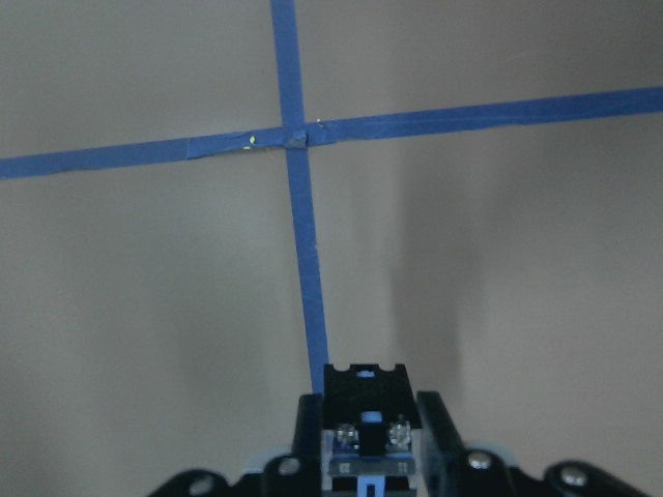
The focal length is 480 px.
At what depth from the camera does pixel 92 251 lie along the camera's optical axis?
0.234 meters

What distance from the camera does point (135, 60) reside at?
21.0cm

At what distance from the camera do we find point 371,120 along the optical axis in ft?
0.671

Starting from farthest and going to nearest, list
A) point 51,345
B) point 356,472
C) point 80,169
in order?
point 51,345
point 80,169
point 356,472

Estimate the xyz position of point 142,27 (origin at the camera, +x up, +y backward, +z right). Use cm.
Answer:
(9.6, -20.6, -8.2)

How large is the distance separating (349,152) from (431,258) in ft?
0.195

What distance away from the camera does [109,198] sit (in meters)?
0.226

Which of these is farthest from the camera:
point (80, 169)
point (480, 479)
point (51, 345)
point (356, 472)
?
point (51, 345)

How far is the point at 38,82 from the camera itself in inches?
8.52

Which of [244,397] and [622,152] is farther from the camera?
[244,397]

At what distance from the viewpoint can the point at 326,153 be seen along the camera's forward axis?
0.210m

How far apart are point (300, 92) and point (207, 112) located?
0.042 m

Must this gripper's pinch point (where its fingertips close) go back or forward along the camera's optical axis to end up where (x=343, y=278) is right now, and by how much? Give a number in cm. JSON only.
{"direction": "forward", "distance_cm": 6.3}

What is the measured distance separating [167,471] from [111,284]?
0.108 m

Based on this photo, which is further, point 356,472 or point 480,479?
point 356,472

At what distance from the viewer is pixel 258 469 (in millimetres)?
252

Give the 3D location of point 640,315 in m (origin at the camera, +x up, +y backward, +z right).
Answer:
(-0.029, -0.212, 0.136)

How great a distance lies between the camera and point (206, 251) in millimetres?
227

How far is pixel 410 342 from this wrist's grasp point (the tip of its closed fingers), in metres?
0.072

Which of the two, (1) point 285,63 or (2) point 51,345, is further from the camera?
(2) point 51,345

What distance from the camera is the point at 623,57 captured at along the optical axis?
18.8cm

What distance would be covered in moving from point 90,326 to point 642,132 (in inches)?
10.57

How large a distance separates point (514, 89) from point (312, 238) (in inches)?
4.15

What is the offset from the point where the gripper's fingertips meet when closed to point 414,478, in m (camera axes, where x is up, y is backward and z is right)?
(-0.009, 0.021, 0.011)

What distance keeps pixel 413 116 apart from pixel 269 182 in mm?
69

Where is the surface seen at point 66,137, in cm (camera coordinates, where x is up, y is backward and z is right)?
(5.2, -22.1, -12.3)

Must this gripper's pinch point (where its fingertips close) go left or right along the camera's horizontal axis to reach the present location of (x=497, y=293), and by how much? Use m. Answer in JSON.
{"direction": "right", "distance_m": 0.062}
